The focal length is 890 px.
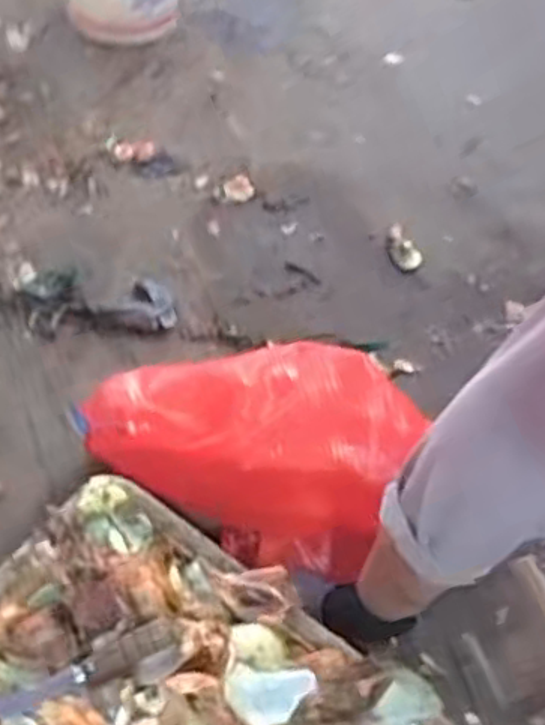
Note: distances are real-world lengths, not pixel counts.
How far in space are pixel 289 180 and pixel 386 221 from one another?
0.612 feet

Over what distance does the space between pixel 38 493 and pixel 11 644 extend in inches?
15.29

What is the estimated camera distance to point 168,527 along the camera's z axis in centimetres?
87.3

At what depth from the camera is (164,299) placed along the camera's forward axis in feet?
4.431

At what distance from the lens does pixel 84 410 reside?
1076 mm

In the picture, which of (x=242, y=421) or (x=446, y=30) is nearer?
(x=242, y=421)

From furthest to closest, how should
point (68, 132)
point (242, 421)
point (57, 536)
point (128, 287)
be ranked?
point (68, 132)
point (128, 287)
point (242, 421)
point (57, 536)

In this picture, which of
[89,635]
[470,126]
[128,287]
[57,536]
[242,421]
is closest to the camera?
[89,635]

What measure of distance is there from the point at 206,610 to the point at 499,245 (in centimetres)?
103.9

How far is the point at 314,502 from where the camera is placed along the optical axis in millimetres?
1080

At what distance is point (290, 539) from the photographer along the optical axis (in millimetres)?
1099

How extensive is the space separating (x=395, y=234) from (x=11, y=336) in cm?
65.7

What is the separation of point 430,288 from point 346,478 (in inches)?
19.57

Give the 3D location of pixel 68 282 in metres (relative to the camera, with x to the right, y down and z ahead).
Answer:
(-0.316, -0.121, 1.360)

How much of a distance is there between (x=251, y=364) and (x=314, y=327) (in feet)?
0.876

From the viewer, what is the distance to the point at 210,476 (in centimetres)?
106.5

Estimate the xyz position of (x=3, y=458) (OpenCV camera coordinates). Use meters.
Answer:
(-0.365, 0.130, 1.168)

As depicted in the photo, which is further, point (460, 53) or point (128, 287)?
point (460, 53)

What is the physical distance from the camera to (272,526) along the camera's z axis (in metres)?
1.093

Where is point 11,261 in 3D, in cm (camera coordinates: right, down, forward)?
(-40.7, -15.5, 136.5)

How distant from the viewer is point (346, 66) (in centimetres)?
181.6

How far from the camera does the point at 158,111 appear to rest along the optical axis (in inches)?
64.35

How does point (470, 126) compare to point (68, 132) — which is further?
point (470, 126)
